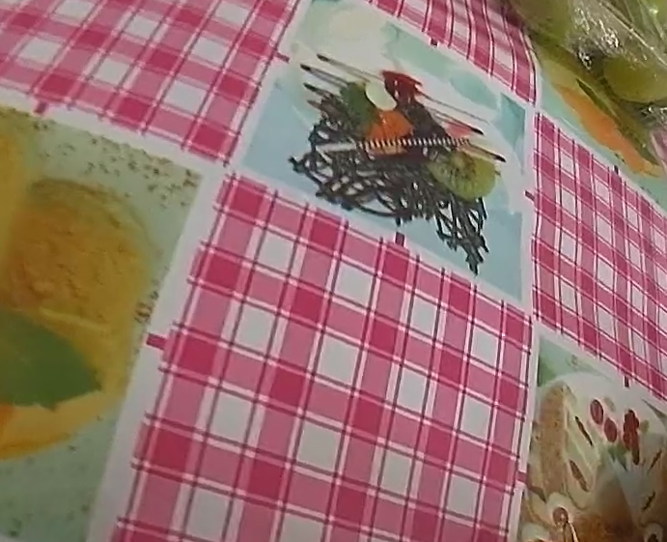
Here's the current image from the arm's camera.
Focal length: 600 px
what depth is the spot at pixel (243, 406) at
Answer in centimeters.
~15.4cm
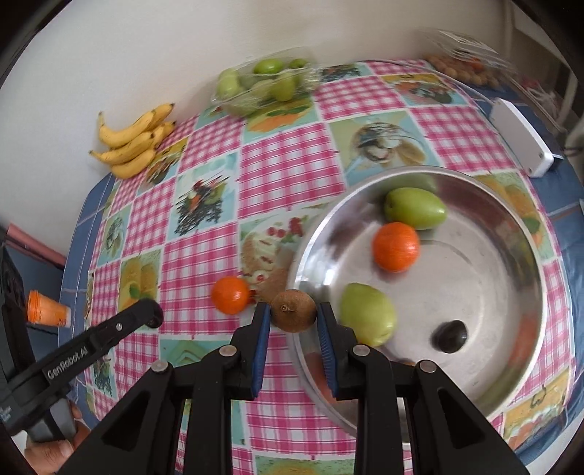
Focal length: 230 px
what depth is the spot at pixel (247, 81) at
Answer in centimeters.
~29.0cm
